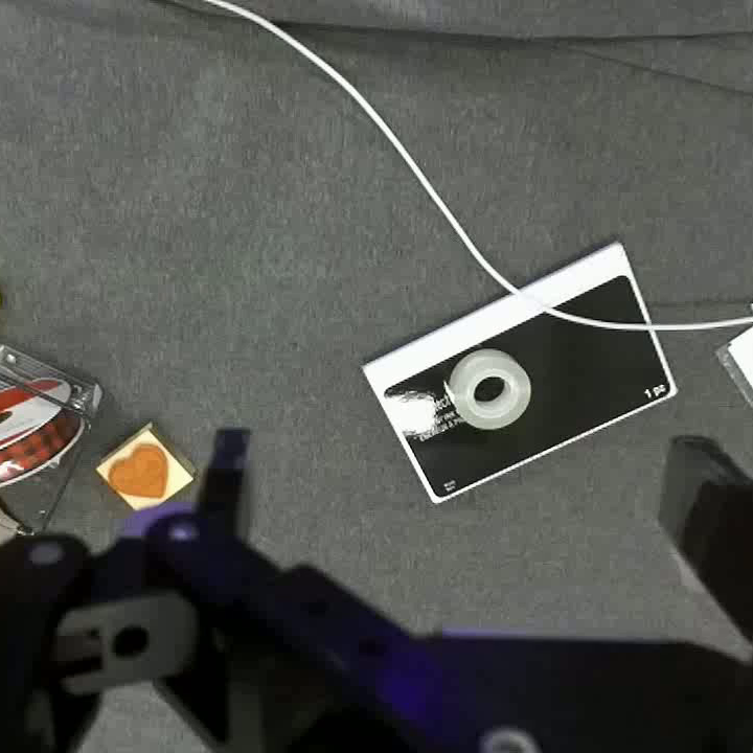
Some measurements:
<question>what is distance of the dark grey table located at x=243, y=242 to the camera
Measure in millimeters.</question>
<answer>526mm.</answer>
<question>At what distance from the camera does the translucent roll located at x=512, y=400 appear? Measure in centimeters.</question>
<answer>54cm.</answer>
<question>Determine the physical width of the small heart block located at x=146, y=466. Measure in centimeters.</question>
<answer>5cm.</answer>
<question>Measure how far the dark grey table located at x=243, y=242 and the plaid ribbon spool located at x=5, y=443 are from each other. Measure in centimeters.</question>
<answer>20cm.</answer>
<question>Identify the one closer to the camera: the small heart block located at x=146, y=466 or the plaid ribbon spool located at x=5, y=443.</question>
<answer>The plaid ribbon spool.</answer>
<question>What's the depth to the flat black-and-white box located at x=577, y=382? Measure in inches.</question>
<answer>22in.</answer>
